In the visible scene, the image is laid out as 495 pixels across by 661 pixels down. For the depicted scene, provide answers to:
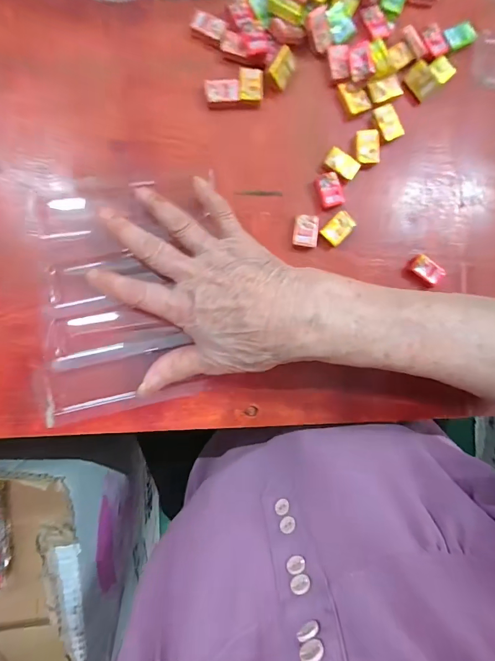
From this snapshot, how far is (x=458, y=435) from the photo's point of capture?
0.39 metres

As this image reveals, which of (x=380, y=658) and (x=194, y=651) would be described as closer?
(x=380, y=658)

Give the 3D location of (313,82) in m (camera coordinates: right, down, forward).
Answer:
(0.052, -0.194, 0.281)

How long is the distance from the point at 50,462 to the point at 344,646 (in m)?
0.30

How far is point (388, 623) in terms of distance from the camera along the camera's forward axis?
0.17 meters

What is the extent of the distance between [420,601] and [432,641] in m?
0.02

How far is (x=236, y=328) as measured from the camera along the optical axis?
223 millimetres

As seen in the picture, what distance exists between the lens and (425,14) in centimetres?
28.9

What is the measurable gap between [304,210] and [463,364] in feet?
0.52

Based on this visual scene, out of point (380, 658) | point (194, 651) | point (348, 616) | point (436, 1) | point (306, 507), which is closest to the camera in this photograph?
point (380, 658)

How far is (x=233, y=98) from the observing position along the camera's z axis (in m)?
0.27

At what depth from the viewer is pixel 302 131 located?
0.917 ft

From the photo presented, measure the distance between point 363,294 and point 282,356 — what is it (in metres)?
0.06

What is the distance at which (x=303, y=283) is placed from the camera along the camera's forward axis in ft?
0.71

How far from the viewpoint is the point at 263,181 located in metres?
0.28

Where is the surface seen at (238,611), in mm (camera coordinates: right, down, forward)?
(-6, 172, 219)

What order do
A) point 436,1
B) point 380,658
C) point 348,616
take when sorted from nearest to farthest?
point 380,658 < point 348,616 < point 436,1

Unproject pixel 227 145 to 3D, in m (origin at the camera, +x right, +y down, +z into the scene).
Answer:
(-0.015, -0.142, 0.274)

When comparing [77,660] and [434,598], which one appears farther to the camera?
[77,660]

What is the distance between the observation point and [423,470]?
0.785 ft

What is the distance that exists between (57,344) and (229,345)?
0.14m

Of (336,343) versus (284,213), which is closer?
(336,343)

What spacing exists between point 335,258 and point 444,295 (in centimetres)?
9.1
